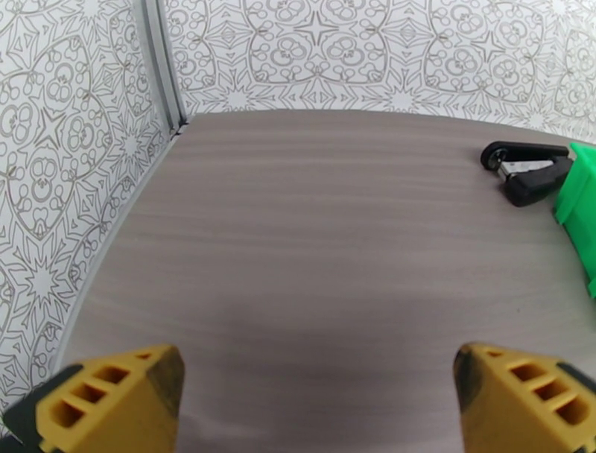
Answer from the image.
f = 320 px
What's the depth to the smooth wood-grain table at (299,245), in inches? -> 9.7 in
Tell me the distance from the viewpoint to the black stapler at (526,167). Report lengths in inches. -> 10.7 in
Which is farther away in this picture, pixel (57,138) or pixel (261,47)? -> pixel (261,47)
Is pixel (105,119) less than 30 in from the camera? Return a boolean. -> true
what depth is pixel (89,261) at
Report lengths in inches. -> 11.5 in
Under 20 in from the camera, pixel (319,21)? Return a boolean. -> true
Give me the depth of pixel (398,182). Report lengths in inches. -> 11.6 in
